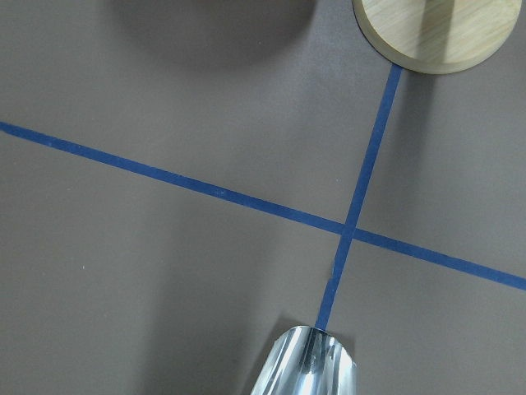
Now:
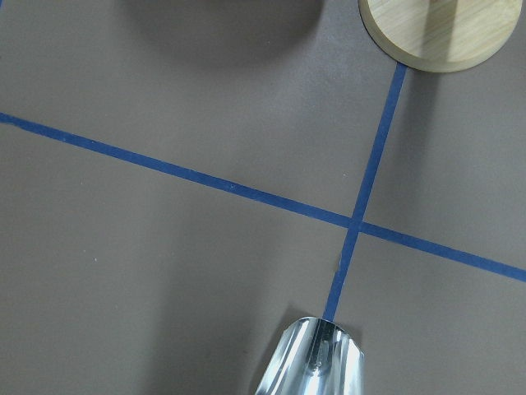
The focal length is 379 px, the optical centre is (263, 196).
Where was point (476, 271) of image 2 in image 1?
[471, 279]
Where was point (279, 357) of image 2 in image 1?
[272, 365]
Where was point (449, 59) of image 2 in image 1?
[446, 60]
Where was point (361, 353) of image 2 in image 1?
[353, 363]
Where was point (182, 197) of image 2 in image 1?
[172, 203]
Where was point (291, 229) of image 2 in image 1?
[283, 235]
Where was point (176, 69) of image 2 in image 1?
[164, 71]
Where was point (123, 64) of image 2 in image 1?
[110, 66]
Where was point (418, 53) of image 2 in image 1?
[414, 54]
